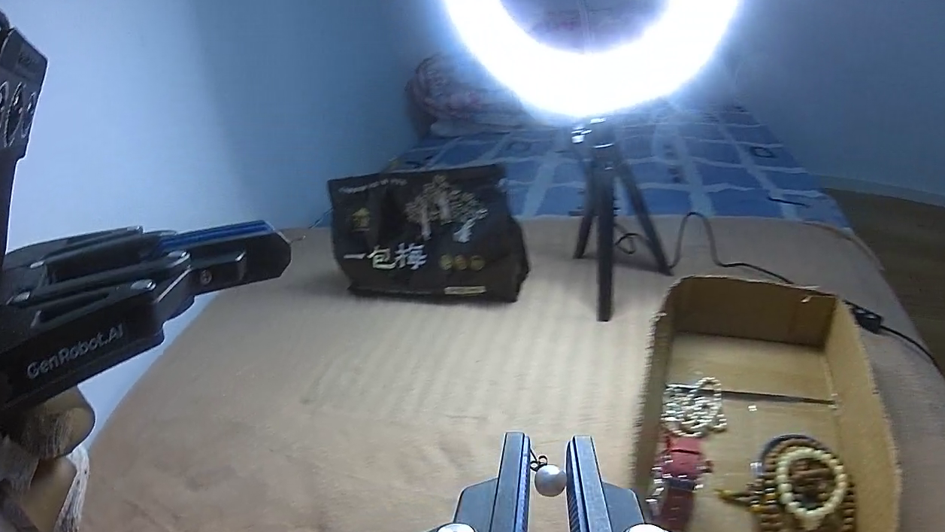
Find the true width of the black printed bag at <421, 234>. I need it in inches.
About 5.7 inches.
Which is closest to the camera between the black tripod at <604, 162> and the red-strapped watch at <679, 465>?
The red-strapped watch.
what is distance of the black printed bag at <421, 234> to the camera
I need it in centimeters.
About 51.0 centimeters.
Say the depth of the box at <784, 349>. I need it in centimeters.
About 39.6 centimeters.
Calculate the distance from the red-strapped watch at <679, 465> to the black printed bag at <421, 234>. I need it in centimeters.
About 38.3 centimeters.
